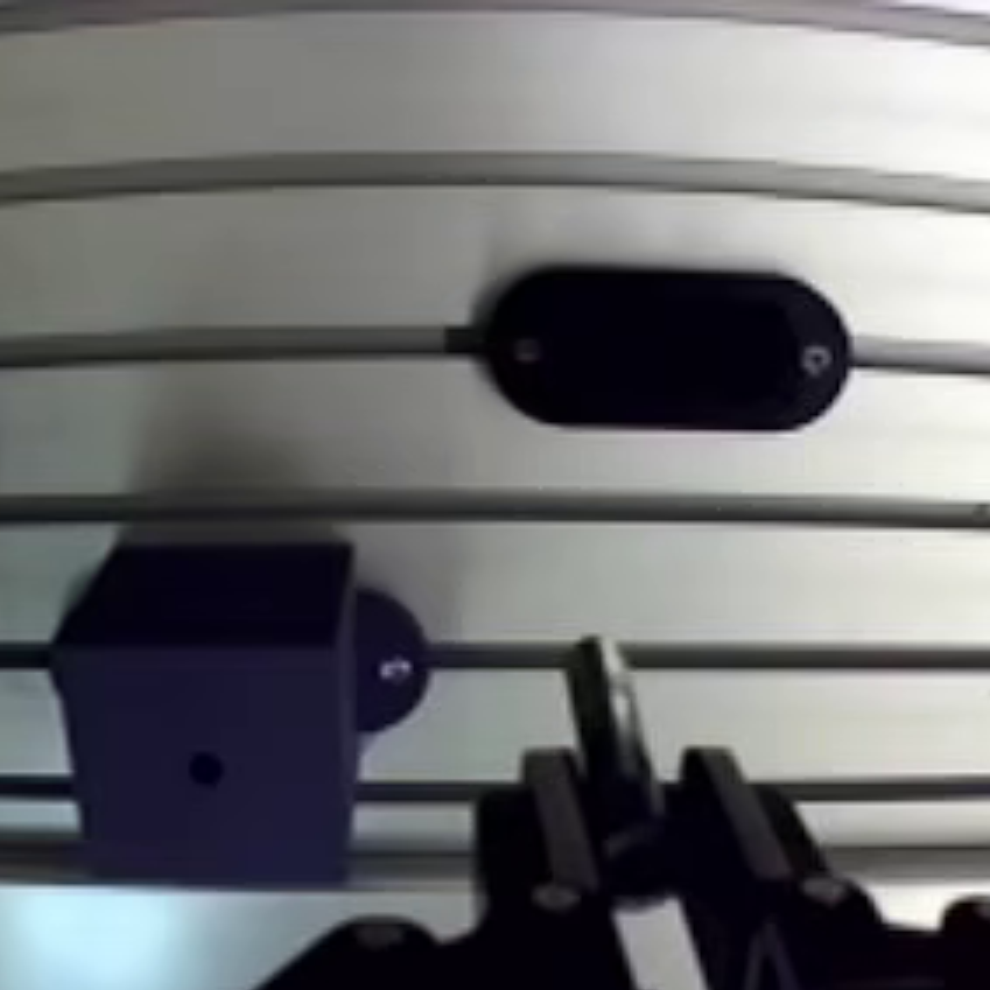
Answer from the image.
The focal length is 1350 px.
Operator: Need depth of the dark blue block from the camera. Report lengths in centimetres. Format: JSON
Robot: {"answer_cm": 35.2}
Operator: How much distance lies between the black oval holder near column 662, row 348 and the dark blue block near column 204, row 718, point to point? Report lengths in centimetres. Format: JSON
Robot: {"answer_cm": 16.1}
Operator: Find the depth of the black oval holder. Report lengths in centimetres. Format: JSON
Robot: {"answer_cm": 36.0}
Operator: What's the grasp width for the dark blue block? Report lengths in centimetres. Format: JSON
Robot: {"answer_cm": 7.6}
